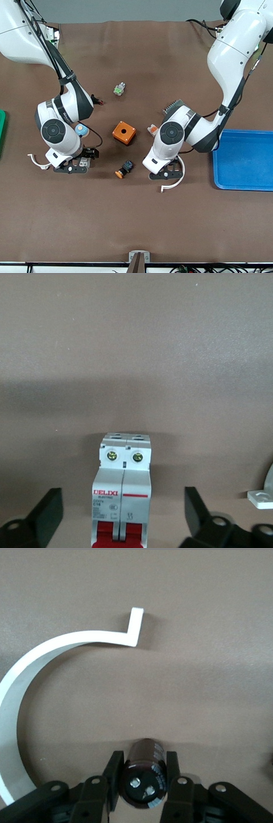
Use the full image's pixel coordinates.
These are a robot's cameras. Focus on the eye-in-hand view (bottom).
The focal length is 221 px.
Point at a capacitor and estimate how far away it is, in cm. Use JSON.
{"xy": [144, 773], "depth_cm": 13.0}
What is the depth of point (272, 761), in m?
0.182
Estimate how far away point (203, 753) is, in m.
0.179
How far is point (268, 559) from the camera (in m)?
0.164
